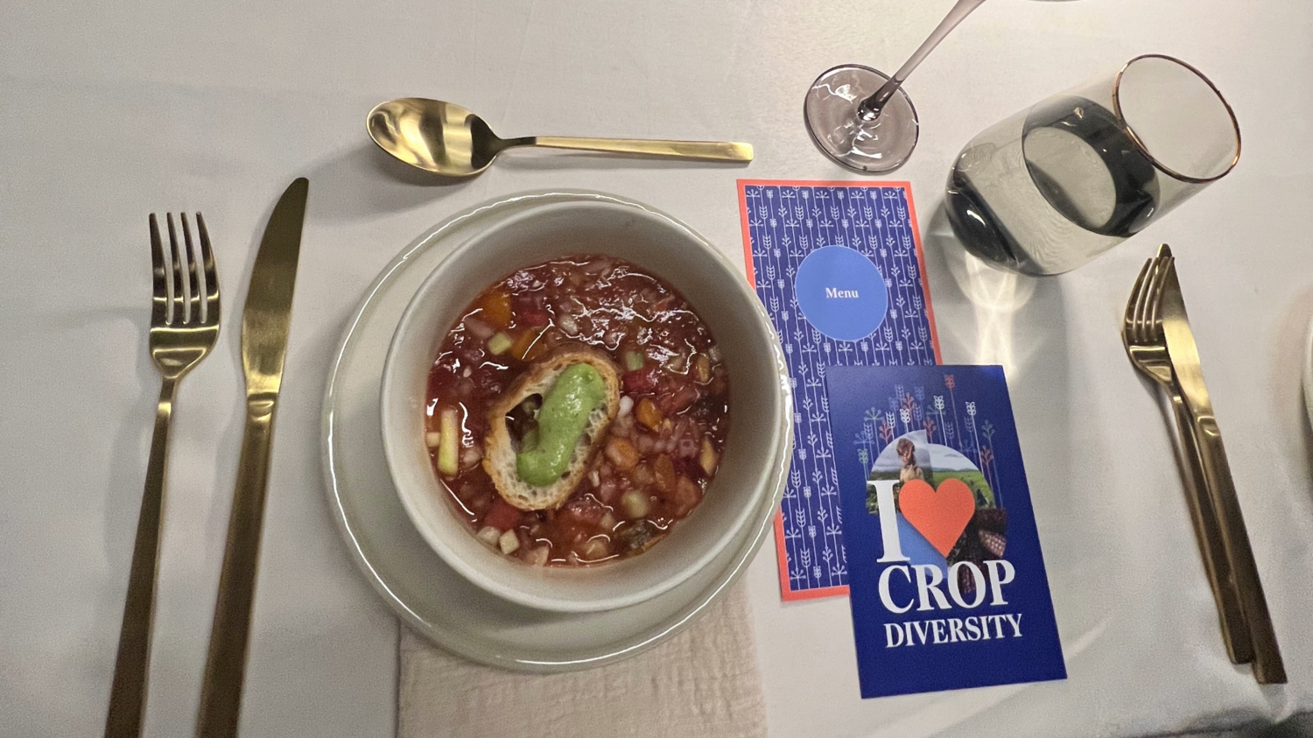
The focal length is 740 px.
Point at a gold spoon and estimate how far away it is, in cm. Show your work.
Position in the image: (480, 144)
Edge pixels: (369, 131), (750, 155)
Size in pixels = √((750 − 369)² + (155 − 131)²) = 382 px
Physical size ≈ 16.6 cm
Depth = focal length × physical size ÷ size in pixels = 740 × 16.6 ÷ 382 = 32.2 cm
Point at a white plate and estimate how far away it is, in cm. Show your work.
Position in the image: (406, 546)
Edge pixels: (347, 326), (599, 664)
Size in pixels = √((599 − 347)² + (664 − 326)²) = 422 px
Physical size ≈ 14.8 cm
Depth = focal length × physical size ÷ size in pixels = 740 × 14.8 ÷ 422 = 26.0 cm
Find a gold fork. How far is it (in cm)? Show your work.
Position in the image: (1192, 472)
Edge pixels: (1145, 263), (1244, 661)
Size in pixels = √((1244 − 1145)² + (661 − 263)²) = 410 px
Physical size ≈ 18.8 cm
Depth = focal length × physical size ÷ size in pixels = 740 × 18.8 ÷ 410 = 33.9 cm
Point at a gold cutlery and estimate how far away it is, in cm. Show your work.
Position in the image: (1218, 473)
Edge pixels: (1160, 249), (1274, 682)
Size in pixels = √((1274 − 1160)² + (682 − 249)²) = 448 px
Physical size ≈ 20.1 cm
Depth = focal length × physical size ÷ size in pixels = 740 × 20.1 ÷ 448 = 33.2 cm
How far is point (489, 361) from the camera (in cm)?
27.3
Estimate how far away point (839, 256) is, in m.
0.340
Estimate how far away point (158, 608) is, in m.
0.261
